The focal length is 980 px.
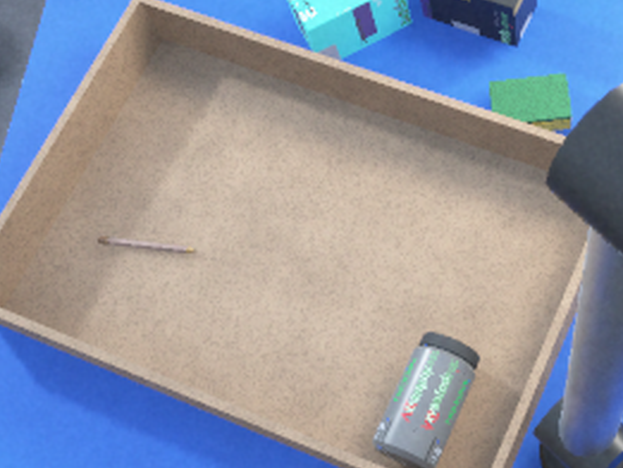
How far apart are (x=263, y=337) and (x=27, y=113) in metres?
0.423

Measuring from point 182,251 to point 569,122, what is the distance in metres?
0.455

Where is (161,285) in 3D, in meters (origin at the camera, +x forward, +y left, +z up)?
(1.131, 0.162, -0.058)

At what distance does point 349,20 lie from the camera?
1151 millimetres

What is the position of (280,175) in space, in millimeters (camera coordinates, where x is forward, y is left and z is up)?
(1154, 32, 66)

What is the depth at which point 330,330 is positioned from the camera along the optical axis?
106.3 cm

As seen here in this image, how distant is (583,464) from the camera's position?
0.834m

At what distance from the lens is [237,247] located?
1.129m

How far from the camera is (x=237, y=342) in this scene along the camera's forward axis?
108.2 centimetres

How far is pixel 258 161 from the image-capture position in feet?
3.832

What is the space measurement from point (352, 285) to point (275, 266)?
0.090 m

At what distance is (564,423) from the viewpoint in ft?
2.607

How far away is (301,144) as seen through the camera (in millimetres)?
1164
